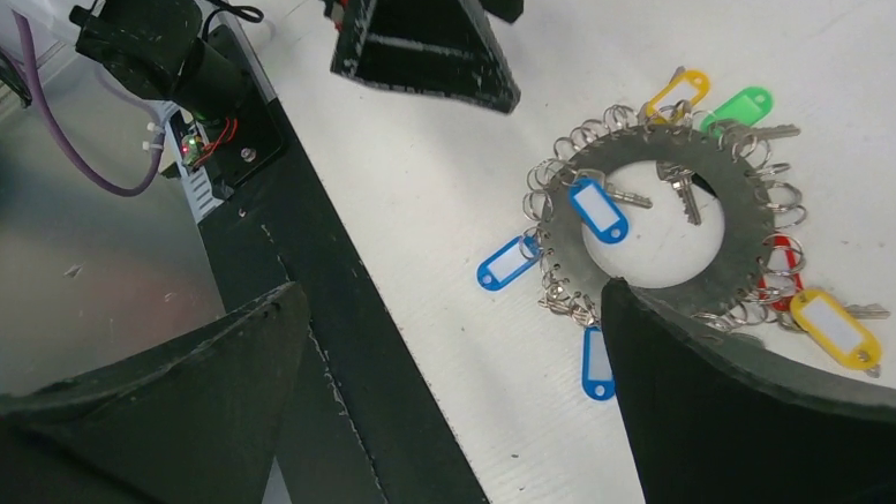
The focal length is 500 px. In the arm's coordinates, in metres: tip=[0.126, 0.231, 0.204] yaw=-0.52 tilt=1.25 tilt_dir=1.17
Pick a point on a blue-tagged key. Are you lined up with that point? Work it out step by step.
Blue-tagged key: pixel (594, 204)
Where the gripper would land if it went straight down: (557, 354)
Offset right in the picture: about 0.032 m
Offset up in the picture: about 0.095 m
Picture right, in the arm's axes = (cos(yaw), sin(yaw)) = (cos(-0.52), sin(-0.52)) = (0.868, -0.497)
Picture up, in the arm's axes = (-sin(yaw), cos(yaw)) = (0.497, 0.868)
Move = offset right * picture right + offset up * picture up = 0.032 * (0.868, -0.497) + 0.095 * (0.497, 0.868) = (0.075, 0.067) m
Target = tip + move = (0.126, 0.231) + (0.075, 0.067) = (0.201, 0.298) m
Length of the move = sqrt(0.075^2 + 0.067^2) = 0.101 m
Lined up (within 0.02 m)? 0.101 >= 0.02, so no
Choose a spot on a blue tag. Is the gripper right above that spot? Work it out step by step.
Blue tag: pixel (509, 262)
Where the gripper would land if it went straight down: (557, 354)
Offset right in the picture: about -0.029 m
Offset up in the picture: about 0.063 m
Picture right, in the arm's axes = (cos(yaw), sin(yaw)) = (cos(-0.52), sin(-0.52)) = (0.868, -0.497)
Picture up, in the arm's axes = (-sin(yaw), cos(yaw)) = (0.497, 0.868)
Move = offset right * picture right + offset up * picture up = -0.029 * (0.868, -0.497) + 0.063 * (0.497, 0.868) = (0.006, 0.069) m
Target = tip + move = (0.126, 0.231) + (0.006, 0.069) = (0.132, 0.300) m
Length of the move = sqrt(0.006^2 + 0.069^2) = 0.069 m
Lined up (within 0.02 m)? 0.069 >= 0.02, so no
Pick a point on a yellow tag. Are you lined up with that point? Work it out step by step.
Yellow tag: pixel (821, 316)
Where the gripper would land if it went straight down: (557, 354)
Offset right in the picture: about 0.147 m
Offset up in the picture: about 0.014 m
Picture right, in the arm's axes = (cos(yaw), sin(yaw)) = (cos(-0.52), sin(-0.52)) = (0.868, -0.497)
Picture up, in the arm's axes = (-sin(yaw), cos(yaw)) = (0.497, 0.868)
Move = offset right * picture right + offset up * picture up = 0.147 * (0.868, -0.497) + 0.014 * (0.497, 0.868) = (0.135, -0.061) m
Target = tip + move = (0.126, 0.231) + (0.135, -0.061) = (0.261, 0.170) m
Length of the move = sqrt(0.135^2 + (-0.061)^2) = 0.148 m
Lined up (within 0.02 m)? 0.148 >= 0.02, so no
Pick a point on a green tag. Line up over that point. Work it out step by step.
Green tag: pixel (746, 106)
Where the gripper would land if it went straight down: (557, 354)
Offset right in the picture: about 0.134 m
Offset up in the picture: about 0.152 m
Picture right, in the arm's axes = (cos(yaw), sin(yaw)) = (cos(-0.52), sin(-0.52)) = (0.868, -0.497)
Picture up, in the arm's axes = (-sin(yaw), cos(yaw)) = (0.497, 0.868)
Move = offset right * picture right + offset up * picture up = 0.134 * (0.868, -0.497) + 0.152 * (0.497, 0.868) = (0.192, 0.065) m
Target = tip + move = (0.126, 0.231) + (0.192, 0.065) = (0.318, 0.296) m
Length of the move = sqrt(0.192^2 + 0.065^2) = 0.203 m
Lined up already (within 0.02 m)? 0.203 >= 0.02, so no
